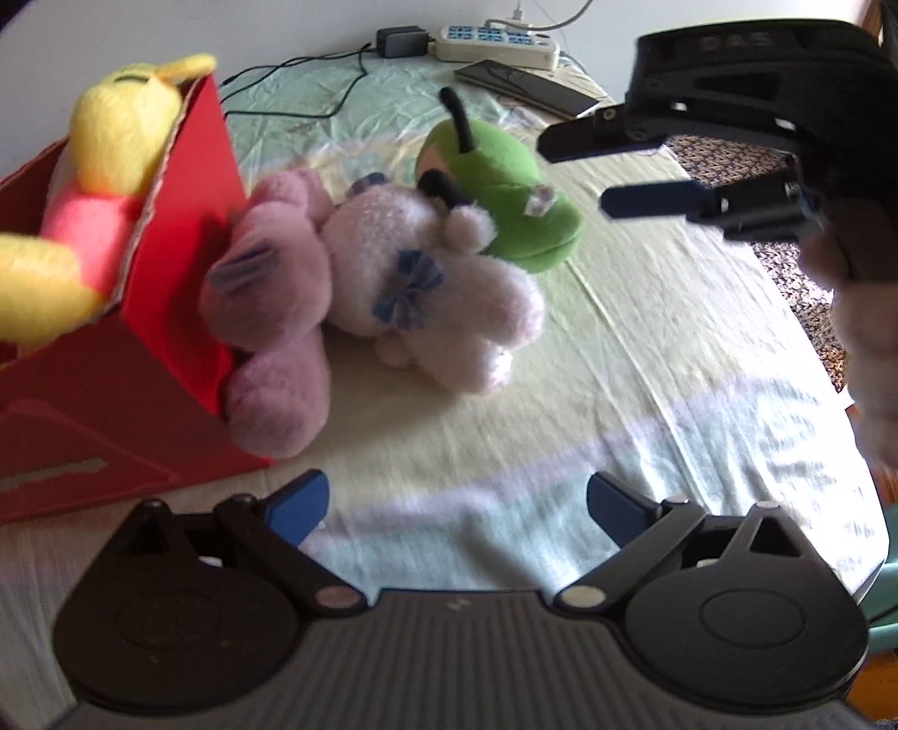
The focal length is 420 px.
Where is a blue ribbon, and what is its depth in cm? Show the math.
Location: (419, 274)
Endpoints: (393, 327), (427, 255)
Span in the image = sqrt((427 - 393)^2 + (327 - 255)^2) = 80 px
Physical span: about 3.8 cm
Distance = focal length * physical span / span in the image = 420 * 3.8 / 80 = 19.9 cm
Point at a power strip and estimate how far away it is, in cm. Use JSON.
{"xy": [469, 44], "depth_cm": 41.6}
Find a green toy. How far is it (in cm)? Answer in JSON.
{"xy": [494, 168], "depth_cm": 19.4}
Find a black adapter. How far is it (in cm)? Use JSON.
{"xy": [403, 41], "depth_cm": 42.5}
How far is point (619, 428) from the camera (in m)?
0.212
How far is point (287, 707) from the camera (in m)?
0.035
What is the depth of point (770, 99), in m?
0.070
